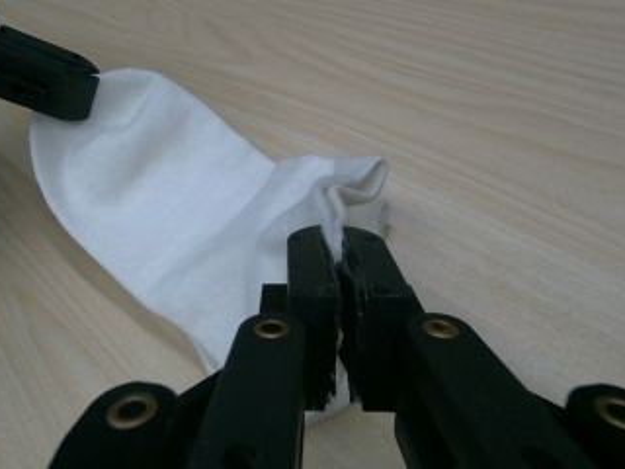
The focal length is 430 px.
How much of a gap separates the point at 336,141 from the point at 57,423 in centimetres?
16.3

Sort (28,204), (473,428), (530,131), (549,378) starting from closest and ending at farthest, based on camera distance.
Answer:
(473,428)
(549,378)
(530,131)
(28,204)

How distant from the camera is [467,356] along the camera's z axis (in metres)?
0.065

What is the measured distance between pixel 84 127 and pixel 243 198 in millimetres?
79

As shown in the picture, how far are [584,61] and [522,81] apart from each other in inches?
1.16

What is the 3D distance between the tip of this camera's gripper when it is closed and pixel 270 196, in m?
0.070

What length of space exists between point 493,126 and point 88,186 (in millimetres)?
180

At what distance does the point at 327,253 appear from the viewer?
0.312 ft

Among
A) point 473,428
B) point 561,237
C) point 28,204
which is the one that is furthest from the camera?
point 28,204

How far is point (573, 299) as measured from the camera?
14.4cm

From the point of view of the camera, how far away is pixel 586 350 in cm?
13.5

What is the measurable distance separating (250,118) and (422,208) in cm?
10.2

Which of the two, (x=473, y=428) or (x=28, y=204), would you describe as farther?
(x=28, y=204)

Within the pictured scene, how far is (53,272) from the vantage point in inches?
7.46

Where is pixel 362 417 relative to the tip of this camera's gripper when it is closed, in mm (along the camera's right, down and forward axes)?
(12, 52, 24)

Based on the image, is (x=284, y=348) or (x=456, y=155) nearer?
(x=284, y=348)

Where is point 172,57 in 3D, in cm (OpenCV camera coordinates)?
(-8.8, -11.2, 26.4)

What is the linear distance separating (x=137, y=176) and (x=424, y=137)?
13.1 cm

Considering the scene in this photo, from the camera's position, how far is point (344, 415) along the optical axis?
137 millimetres

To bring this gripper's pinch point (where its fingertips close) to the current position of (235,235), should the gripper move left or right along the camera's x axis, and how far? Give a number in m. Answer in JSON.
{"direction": "left", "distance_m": 0.036}

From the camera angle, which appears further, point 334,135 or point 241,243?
point 334,135

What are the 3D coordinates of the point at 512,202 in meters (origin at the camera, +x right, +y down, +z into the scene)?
(0.077, -0.012, 0.168)

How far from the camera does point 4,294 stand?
0.188 metres

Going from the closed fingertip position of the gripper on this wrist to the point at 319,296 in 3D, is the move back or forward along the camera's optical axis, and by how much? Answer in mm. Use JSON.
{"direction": "back", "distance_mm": 36}

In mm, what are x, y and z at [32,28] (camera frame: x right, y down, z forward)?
(-222, -163, 324)

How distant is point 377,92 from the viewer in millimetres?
213

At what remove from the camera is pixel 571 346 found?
0.137 metres
